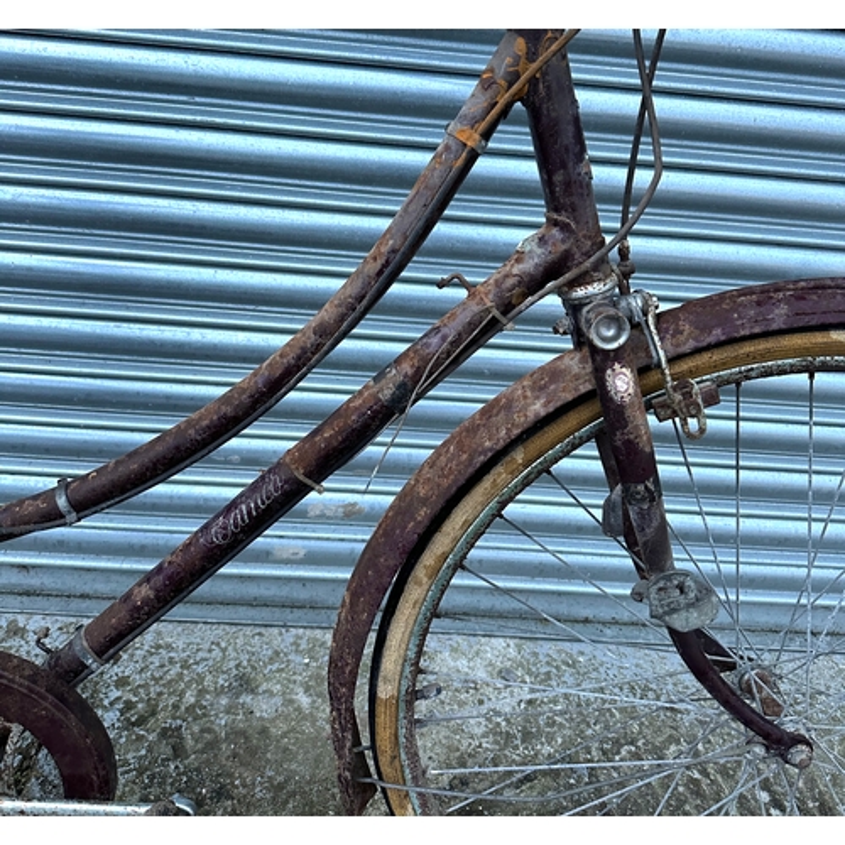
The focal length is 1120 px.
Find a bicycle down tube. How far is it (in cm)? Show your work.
Location: (372, 399)
Edge pixels: (73, 683), (585, 151)
Span in the image = √((585 − 73)² + (683 − 151)²) = 738 px
Actual span ≈ 56.8 cm
Distance from the camera = focal length × actual span / span in the image = 1120 × 56.8 / 738 = 86.2 cm
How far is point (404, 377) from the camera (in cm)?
85.3
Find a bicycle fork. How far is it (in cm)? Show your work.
Location: (648, 504)
Edge pixels: (580, 284), (790, 764)
Span in the image = √((790 − 580)² + (764 − 284)²) = 524 px
Actual span ≈ 41.5 cm
Distance from the camera = focal length × actual span / span in the image = 1120 × 41.5 / 524 = 88.7 cm
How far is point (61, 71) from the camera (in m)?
1.129
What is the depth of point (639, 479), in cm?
87.1
